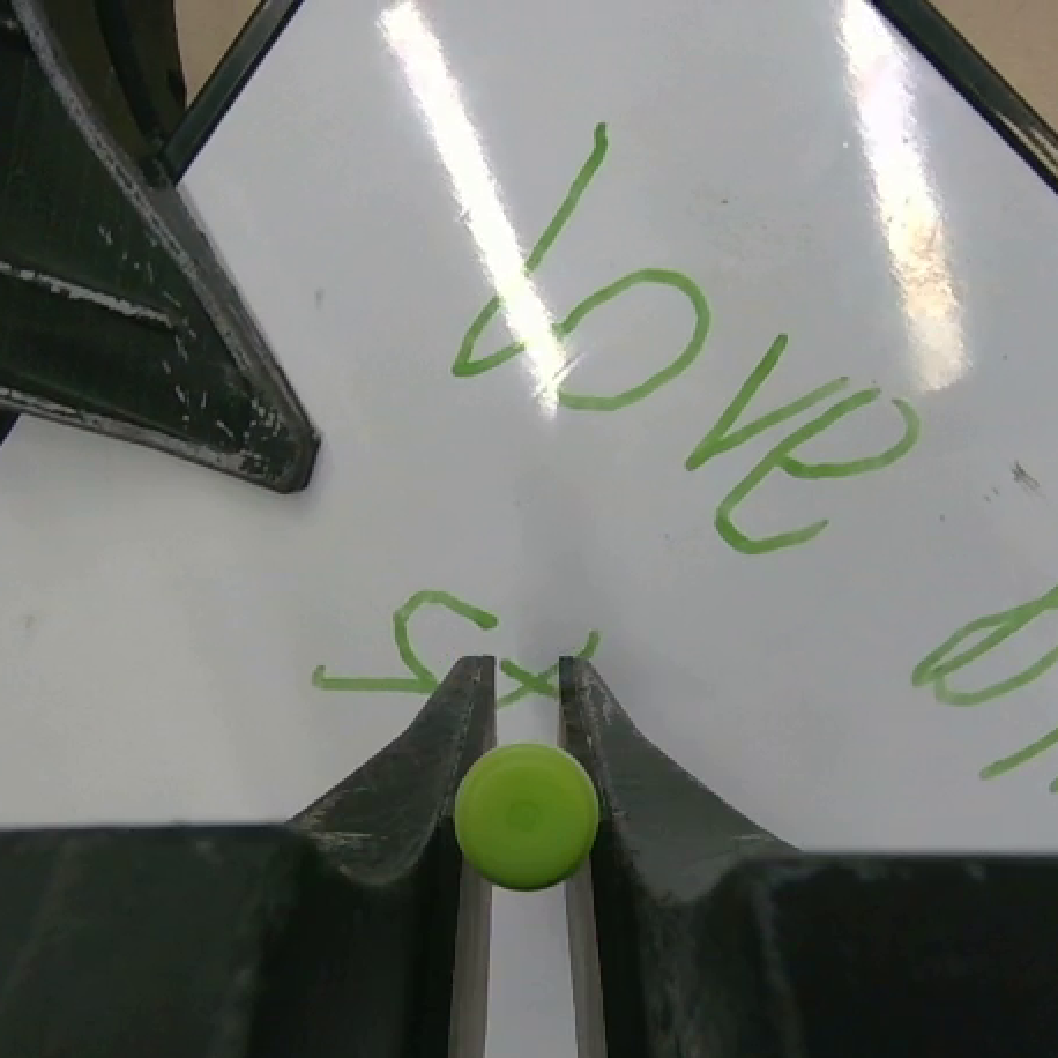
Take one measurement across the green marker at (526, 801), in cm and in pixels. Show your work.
Actual size ≈ 1.4 cm
Endpoints: (526, 744), (526, 890)
Apparent size = 890 − 744 = 146 px
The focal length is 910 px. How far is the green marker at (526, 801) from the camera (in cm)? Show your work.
Distance = focal length × actual size ÷ apparent size = 910 × 1.4 ÷ 146 = 8.7 cm
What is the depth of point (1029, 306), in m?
0.15
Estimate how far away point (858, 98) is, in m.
0.15
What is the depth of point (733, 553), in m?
0.17
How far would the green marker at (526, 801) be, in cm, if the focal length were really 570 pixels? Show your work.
Distance = focal length × actual size ÷ apparent size = 570 × 1.4 ÷ 146 = 5.5 cm
